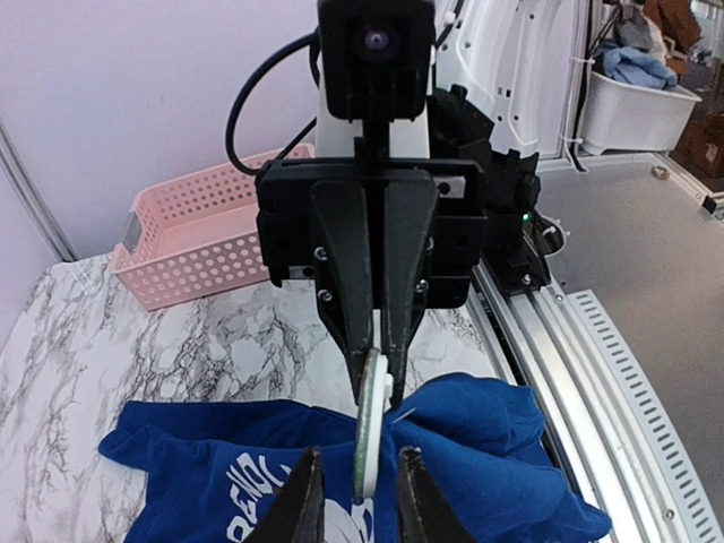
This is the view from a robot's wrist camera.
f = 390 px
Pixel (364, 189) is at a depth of 14.7 cm.
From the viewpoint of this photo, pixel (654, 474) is 24.9 cm away.
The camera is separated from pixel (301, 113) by 57.0 cm.
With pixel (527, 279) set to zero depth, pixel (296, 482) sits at -36.0 cm.
